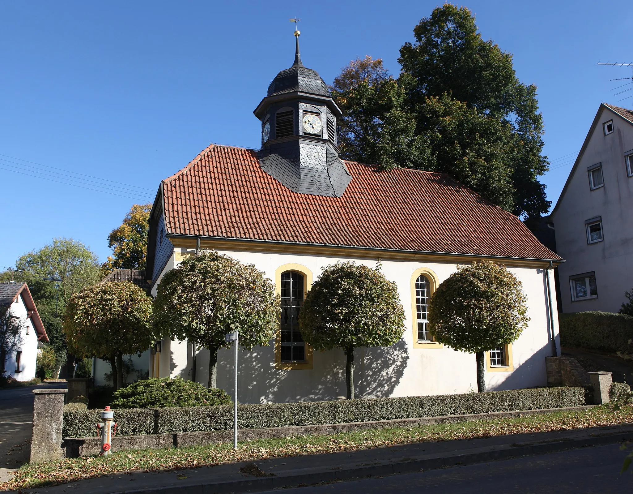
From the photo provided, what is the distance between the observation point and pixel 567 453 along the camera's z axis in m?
11.2

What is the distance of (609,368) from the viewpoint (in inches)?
844

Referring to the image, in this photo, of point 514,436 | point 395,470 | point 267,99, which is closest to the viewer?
point 395,470

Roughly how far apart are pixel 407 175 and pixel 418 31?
13.2 meters

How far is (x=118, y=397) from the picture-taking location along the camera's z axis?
12625 mm

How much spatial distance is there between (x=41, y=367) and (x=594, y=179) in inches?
1793

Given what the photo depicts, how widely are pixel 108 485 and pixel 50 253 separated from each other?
208ft

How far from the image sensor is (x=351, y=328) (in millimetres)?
15172

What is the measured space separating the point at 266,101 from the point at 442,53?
590 inches

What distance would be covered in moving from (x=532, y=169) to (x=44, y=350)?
44.5 meters

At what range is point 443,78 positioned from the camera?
31.8m

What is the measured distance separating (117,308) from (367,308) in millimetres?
7917

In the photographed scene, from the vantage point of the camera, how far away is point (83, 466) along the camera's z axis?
9836 millimetres

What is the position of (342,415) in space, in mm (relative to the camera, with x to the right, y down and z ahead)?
(677, 4309, 13695)

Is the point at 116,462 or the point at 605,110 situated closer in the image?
the point at 116,462

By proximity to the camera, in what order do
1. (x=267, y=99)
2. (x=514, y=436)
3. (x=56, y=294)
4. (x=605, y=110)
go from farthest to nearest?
(x=56, y=294) → (x=605, y=110) → (x=267, y=99) → (x=514, y=436)

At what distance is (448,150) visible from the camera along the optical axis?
26094mm

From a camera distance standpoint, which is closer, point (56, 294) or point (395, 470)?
point (395, 470)

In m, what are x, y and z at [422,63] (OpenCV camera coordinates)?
(6.38, -11.06, 32.19)

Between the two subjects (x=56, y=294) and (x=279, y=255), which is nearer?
(x=279, y=255)

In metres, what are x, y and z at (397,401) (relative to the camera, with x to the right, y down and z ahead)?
(2.20, 4.16, 14.45)

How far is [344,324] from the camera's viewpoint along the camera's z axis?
15227 millimetres

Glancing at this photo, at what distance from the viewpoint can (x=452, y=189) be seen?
24.7 metres
